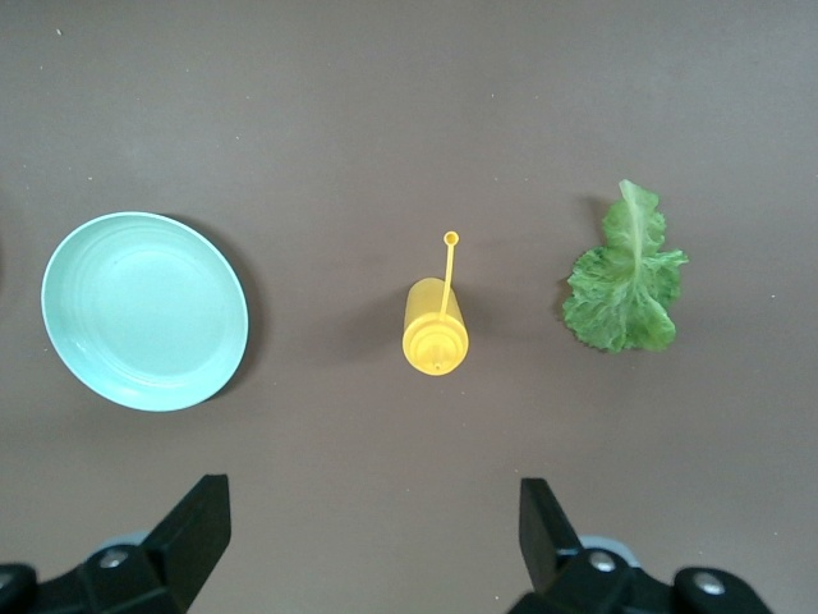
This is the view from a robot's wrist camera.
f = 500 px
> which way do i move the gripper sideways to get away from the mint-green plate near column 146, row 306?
right
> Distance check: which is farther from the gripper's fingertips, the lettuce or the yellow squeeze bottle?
the lettuce
